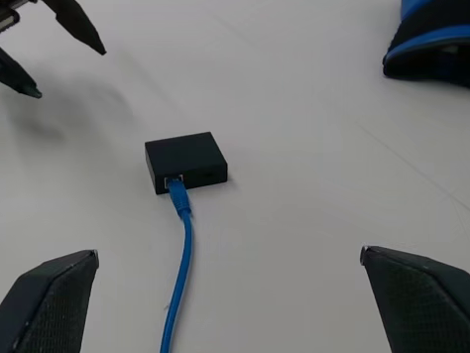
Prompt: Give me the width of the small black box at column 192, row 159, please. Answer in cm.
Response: My estimate is 5.5cm.

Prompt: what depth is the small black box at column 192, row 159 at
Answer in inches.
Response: Maybe 11.4in.

